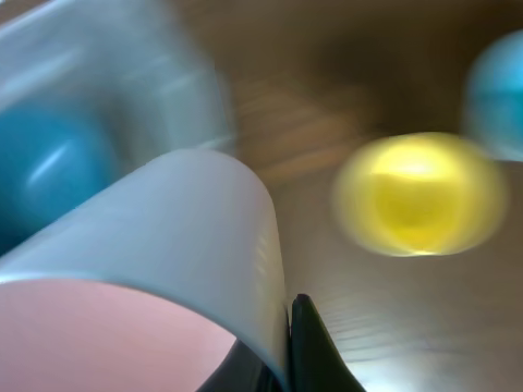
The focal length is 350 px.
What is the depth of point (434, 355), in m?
0.28
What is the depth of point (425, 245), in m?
0.22
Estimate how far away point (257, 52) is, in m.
0.34
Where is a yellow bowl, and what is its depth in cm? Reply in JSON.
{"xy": [421, 195], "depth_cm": 22.6}
